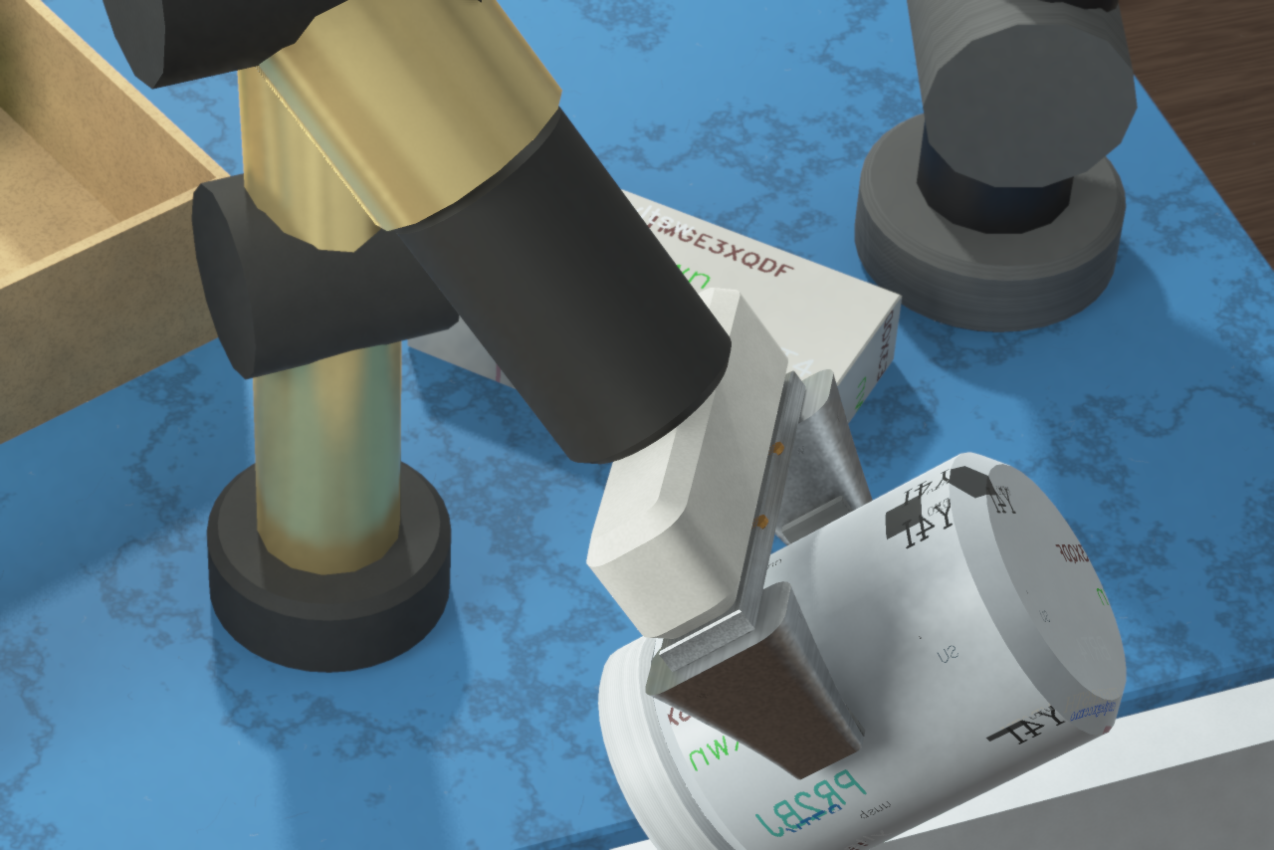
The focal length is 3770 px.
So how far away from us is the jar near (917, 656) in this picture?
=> I'd say 0.84 m.
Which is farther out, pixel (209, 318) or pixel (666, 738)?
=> It would be pixel (209, 318).
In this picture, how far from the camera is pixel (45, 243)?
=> Close to 1.47 m.
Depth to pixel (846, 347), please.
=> That's 1.41 m.
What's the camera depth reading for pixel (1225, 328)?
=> 1.48 m, roughly.
